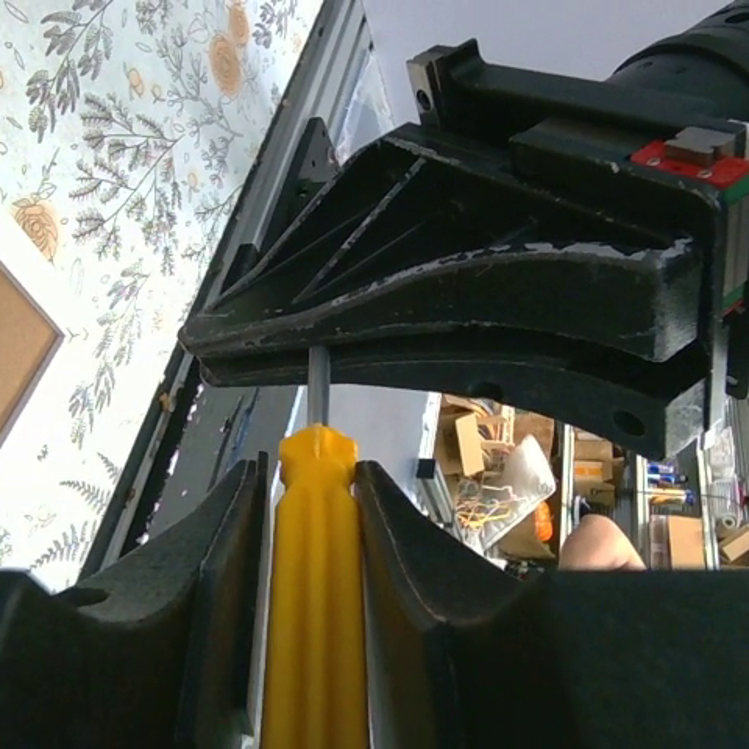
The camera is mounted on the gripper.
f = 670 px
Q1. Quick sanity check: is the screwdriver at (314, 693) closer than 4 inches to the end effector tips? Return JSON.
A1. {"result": true}

